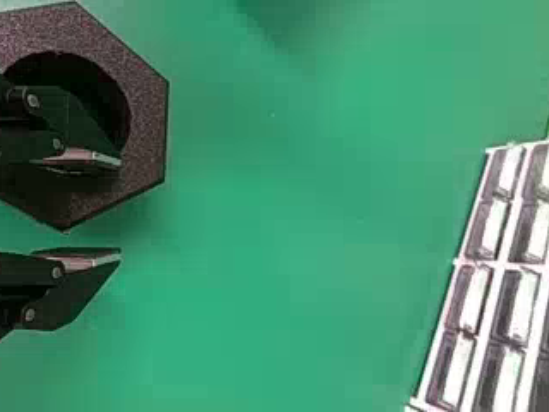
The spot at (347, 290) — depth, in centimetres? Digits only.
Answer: 32.2
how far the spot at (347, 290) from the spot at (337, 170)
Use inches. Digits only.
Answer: 4.1
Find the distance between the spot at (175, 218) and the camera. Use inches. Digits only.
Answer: 9.1
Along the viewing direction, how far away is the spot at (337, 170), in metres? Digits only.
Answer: 0.317
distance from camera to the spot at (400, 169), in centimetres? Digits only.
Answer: 37.0
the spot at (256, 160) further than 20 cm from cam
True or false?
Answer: True.
